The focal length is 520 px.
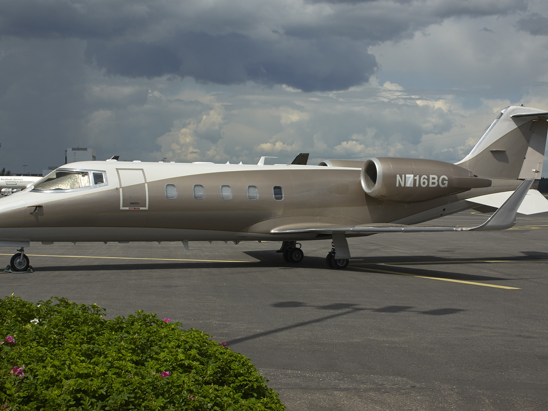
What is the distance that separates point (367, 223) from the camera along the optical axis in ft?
60.0

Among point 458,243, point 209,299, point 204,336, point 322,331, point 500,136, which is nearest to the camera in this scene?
point 204,336

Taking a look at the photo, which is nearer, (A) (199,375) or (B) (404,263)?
(A) (199,375)

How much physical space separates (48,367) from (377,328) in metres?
5.66

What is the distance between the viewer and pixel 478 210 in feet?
65.1

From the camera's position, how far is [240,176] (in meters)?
16.8

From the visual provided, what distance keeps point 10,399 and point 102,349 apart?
4.04 feet

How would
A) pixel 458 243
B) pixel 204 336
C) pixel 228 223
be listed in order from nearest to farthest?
pixel 204 336 → pixel 228 223 → pixel 458 243

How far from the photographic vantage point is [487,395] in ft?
19.3

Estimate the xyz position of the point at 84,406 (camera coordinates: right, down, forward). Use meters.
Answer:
(-1.50, 1.59, 4.11)

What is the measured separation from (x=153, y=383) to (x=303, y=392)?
6.67 feet

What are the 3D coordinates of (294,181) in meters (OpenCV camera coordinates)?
(0.69, -0.81, 17.26)

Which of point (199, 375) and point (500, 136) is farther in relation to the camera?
point (500, 136)

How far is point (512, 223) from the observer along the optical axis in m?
14.1

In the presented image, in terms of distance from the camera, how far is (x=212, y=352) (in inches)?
217

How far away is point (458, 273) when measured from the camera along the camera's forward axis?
51.8 ft

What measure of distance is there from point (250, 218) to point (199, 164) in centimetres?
244

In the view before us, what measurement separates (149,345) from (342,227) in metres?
11.3

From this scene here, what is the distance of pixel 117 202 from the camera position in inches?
584

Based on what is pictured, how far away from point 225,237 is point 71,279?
4830 mm

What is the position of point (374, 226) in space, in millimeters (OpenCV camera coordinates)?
(3258, 692, 16998)

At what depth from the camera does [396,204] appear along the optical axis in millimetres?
18400

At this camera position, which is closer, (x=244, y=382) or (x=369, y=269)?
(x=244, y=382)
